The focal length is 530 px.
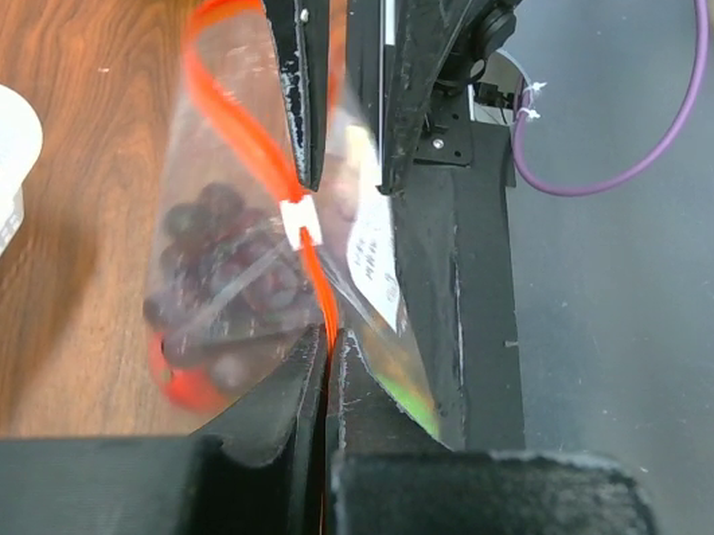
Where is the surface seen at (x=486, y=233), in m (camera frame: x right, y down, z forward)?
(0.112, -0.030, 0.453)

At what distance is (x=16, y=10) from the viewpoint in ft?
1.427

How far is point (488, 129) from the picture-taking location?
1.611 feet

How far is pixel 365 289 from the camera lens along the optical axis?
20.8cm

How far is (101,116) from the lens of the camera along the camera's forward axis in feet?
1.378

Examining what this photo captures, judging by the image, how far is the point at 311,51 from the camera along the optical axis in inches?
4.56

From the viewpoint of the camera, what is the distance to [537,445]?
0.401 meters

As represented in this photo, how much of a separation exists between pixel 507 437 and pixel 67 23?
0.497 meters

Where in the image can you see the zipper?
(305, 239)

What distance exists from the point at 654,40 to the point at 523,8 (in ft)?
0.529

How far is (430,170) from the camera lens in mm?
463

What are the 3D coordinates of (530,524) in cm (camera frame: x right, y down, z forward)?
(1.1, 1.6, 3.3)

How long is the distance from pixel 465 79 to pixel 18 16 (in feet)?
1.267

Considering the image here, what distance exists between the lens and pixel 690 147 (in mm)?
535

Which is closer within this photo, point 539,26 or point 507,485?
point 507,485

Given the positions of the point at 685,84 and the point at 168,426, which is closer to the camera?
the point at 168,426

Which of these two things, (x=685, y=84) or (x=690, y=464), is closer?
(x=690, y=464)

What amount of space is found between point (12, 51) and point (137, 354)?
276 millimetres
